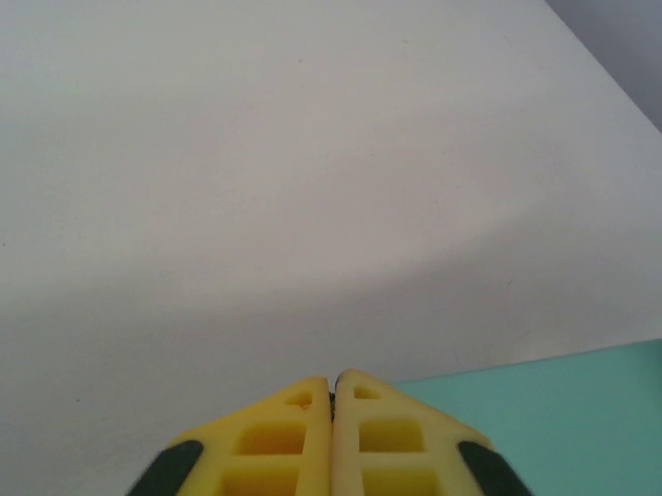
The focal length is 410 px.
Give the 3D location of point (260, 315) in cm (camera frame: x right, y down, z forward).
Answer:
(-3.4, 3.4, 20.3)

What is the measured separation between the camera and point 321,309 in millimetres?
217

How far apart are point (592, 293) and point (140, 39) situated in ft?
1.199

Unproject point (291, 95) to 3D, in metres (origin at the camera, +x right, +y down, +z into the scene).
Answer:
(-0.025, -0.107, 0.284)

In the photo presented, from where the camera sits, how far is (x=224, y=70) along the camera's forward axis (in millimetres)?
272

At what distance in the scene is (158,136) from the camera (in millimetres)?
229

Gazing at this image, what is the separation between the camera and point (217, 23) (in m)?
0.292

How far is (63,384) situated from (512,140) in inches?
14.64

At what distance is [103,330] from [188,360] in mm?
38

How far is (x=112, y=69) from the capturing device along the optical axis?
23.9 cm

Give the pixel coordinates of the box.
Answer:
[559,413]

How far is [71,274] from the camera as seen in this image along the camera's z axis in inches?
7.09

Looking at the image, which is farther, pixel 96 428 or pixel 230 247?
pixel 230 247

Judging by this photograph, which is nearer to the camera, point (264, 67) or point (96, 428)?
point (96, 428)

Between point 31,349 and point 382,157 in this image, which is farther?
point 382,157

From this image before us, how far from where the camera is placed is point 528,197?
33.1cm

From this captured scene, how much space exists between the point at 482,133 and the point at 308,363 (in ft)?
0.852

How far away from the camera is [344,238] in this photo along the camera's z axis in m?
0.244
